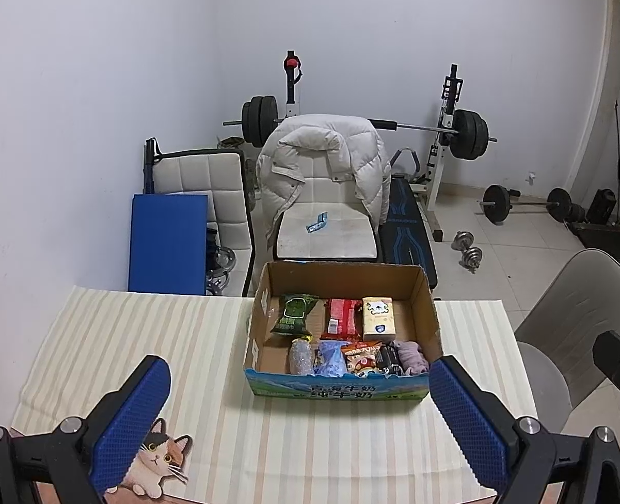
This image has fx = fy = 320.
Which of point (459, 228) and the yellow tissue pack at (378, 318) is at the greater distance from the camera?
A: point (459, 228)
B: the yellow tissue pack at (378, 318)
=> A
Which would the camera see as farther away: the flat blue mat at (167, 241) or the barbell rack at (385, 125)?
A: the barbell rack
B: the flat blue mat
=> A
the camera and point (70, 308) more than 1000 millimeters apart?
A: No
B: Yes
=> A
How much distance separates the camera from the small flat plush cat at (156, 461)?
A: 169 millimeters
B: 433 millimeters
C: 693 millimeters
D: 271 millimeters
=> B
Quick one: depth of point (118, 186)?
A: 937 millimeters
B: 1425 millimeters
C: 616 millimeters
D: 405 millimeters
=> A
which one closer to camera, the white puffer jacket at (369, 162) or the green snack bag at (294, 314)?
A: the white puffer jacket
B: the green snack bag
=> B
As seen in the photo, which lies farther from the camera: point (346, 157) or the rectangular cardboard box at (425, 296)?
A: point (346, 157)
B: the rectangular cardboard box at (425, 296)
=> A
